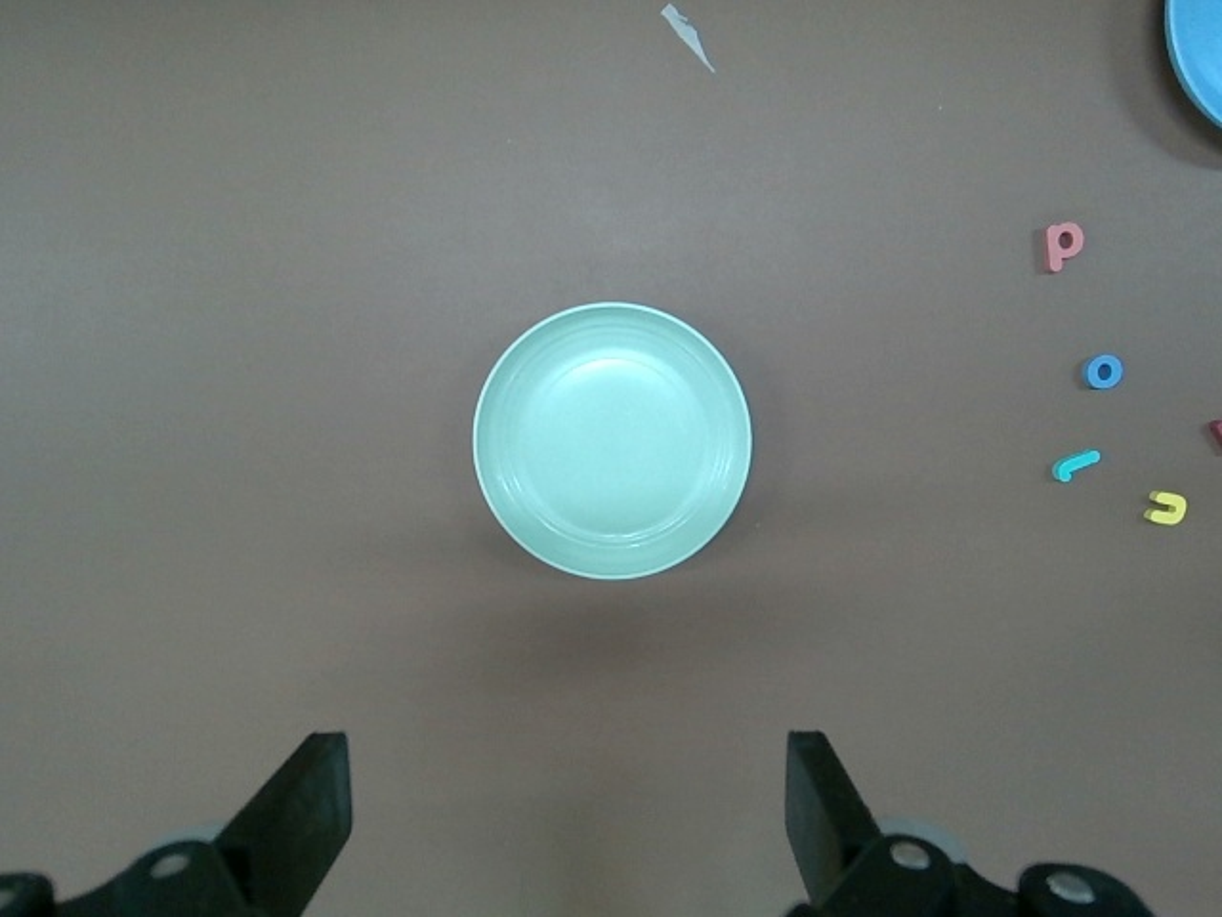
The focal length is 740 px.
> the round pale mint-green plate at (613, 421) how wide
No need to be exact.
In reality, the round pale mint-green plate at (613, 421) is 20 cm wide.
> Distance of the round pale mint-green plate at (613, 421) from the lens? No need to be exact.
From the viewpoint of this photo, the round pale mint-green plate at (613, 421) is 54 cm away.
